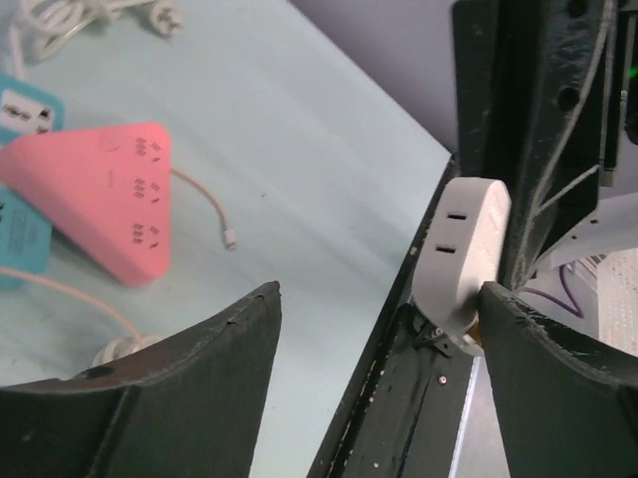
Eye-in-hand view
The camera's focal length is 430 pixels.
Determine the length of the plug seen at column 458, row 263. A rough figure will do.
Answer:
Best guess, 5cm.
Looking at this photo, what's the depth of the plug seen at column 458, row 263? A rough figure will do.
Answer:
Estimated at 14cm.
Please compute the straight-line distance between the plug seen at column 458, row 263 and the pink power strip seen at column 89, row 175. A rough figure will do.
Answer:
I'd say 31cm.
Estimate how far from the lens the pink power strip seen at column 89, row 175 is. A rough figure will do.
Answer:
Looks like 32cm.
